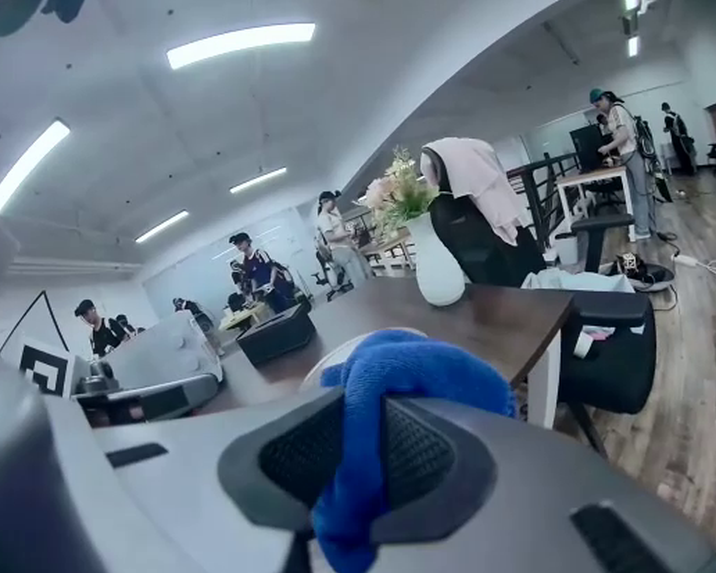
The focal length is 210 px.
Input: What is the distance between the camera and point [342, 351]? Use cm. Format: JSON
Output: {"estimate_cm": 44.2}
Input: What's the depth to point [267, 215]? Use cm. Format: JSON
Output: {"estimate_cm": 469.8}
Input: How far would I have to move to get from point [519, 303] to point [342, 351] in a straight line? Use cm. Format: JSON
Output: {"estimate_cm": 36.8}
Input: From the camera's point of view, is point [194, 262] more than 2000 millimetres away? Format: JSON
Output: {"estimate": true}
